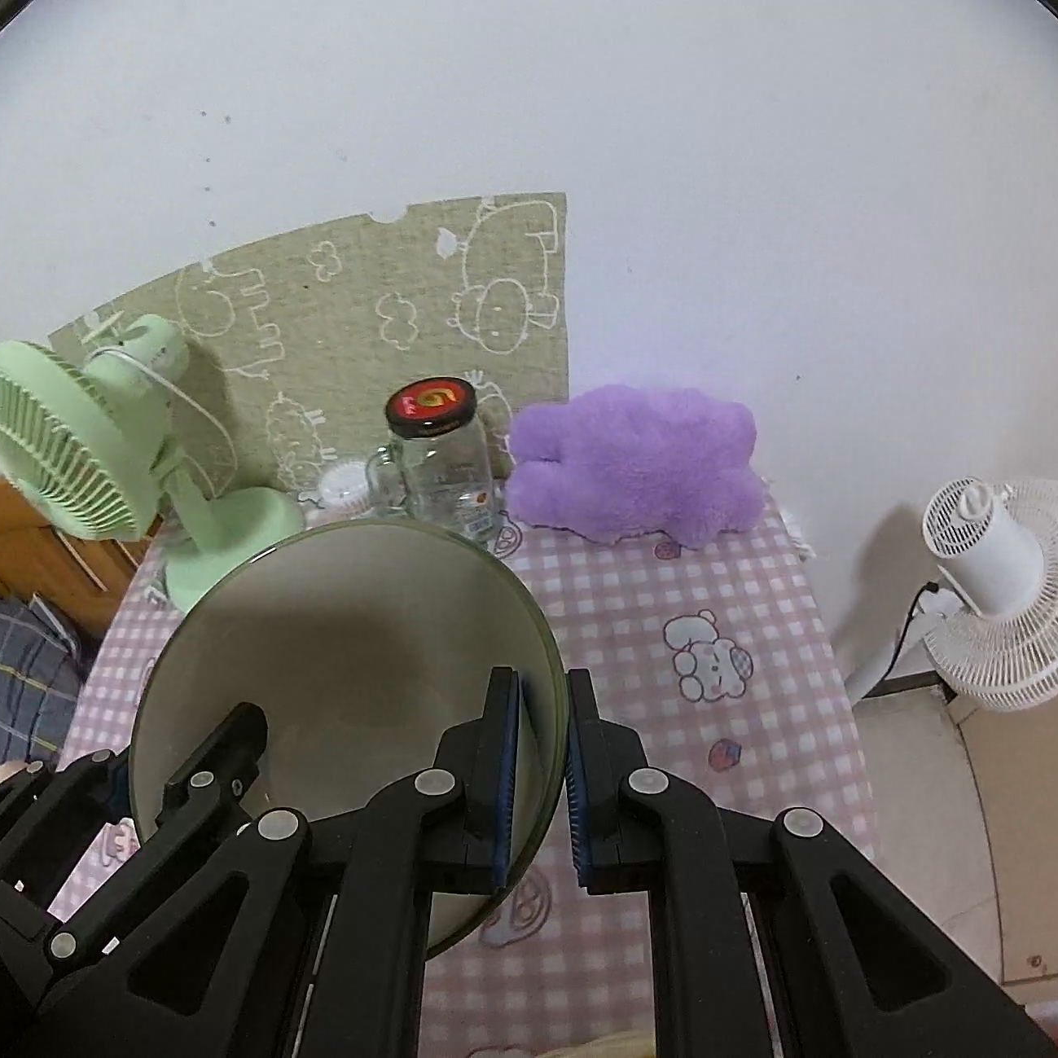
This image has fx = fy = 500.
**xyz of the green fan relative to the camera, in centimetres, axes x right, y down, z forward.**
(-27.4, -6.9, 24.3)

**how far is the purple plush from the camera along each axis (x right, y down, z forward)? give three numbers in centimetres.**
(6.1, -7.6, 40.2)

